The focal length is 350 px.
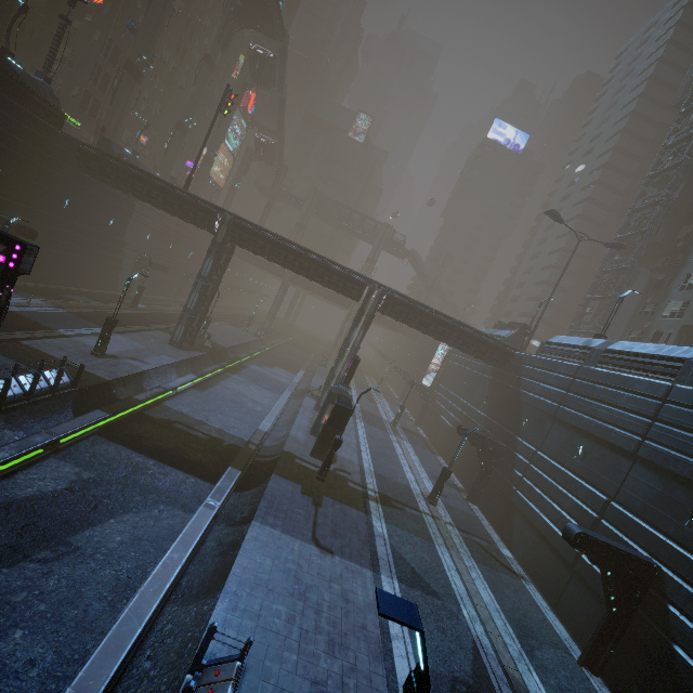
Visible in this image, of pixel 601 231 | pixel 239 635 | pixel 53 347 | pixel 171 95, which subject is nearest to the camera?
pixel 239 635

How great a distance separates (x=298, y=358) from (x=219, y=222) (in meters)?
31.9

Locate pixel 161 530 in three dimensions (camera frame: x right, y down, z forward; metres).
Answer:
(-6.49, 6.45, 12.18)

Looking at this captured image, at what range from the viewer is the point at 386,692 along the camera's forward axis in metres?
9.02

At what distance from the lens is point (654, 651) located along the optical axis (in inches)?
476

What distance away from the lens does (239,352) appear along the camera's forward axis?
138 feet

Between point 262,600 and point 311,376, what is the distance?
36576 millimetres

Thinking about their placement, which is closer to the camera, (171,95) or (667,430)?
(667,430)

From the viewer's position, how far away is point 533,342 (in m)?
52.8

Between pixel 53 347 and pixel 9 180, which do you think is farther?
pixel 9 180

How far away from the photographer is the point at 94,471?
1341 centimetres

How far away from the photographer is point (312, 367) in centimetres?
5478

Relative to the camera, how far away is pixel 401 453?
96.8 feet

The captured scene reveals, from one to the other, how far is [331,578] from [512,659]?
703 cm

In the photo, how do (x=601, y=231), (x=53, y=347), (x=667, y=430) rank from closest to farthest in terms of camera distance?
(x=667, y=430)
(x=53, y=347)
(x=601, y=231)

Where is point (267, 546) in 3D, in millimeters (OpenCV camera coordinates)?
(-2749, 6995, 12133)

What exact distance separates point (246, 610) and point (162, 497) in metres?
6.31

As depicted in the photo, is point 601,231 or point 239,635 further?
point 601,231

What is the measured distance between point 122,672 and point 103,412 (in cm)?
1129

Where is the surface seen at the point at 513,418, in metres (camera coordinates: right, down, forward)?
(12.56, 5.41, 26.02)

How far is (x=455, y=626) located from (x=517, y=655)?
96.4 inches

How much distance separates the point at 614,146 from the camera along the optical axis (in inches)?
2251

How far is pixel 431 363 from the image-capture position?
50.8 m
